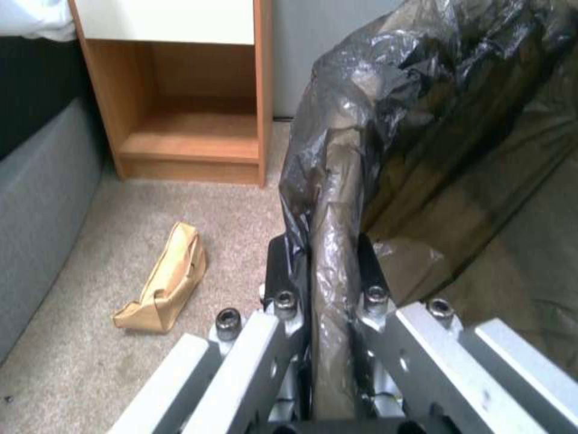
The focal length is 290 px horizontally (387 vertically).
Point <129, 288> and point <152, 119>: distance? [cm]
~45.0 cm.
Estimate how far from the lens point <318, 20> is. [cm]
~86.7 cm.
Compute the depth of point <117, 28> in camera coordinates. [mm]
~581 mm.
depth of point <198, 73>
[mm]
~948 mm.
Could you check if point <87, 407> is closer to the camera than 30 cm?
No.
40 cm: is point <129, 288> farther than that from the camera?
Yes.
